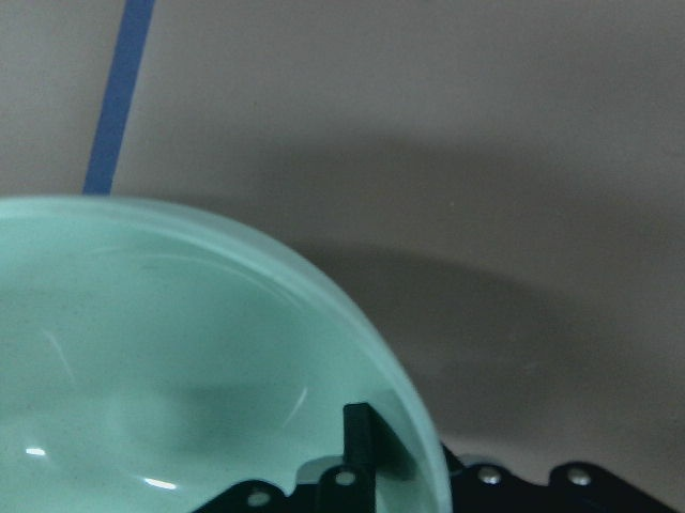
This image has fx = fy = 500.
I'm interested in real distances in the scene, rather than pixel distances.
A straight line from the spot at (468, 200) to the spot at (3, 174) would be 15.8 cm long.
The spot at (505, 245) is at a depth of 16.0 cm.
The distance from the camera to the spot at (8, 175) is 17.0 cm.
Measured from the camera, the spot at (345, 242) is 16.4 cm away.
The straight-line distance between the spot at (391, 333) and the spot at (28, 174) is 13.6 cm.
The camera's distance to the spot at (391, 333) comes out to 16.7 cm.
